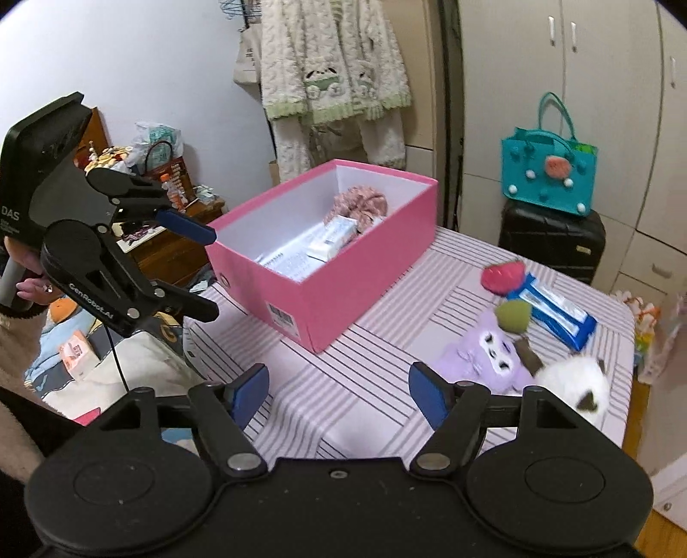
Prompt: From the viewpoint of this shot, is the spot at pixel (403, 71) under 60 cm away? (Y/N)
Response: N

Prompt: Need depth of the spot at pixel (515, 202) from the camera.
Response: 85.5 cm

Prompt: In terms of distance from the camera, does the spot at pixel (225, 74) exceed the spot at pixel (424, 356)? (Y/N)
Response: Y

Prompt: Range to the spot at pixel (370, 454)?
Response: 27.1 cm

Prompt: Relative to the camera, is the spot at pixel (466, 326) farther off than the spot at pixel (368, 125)? (Y/N)
Response: N

Prompt: Compute the norm of the vector from the spot at pixel (424, 356) to the spot at pixel (466, 326).
Response: 7.3 cm

Prompt: What distance is there between the spot at pixel (403, 71) and the spot at pixel (368, 125)?
Response: 29.0 cm

Prompt: Distance of the spot at pixel (515, 202) relative to the spot at pixel (370, 454)?
Response: 89.8 cm

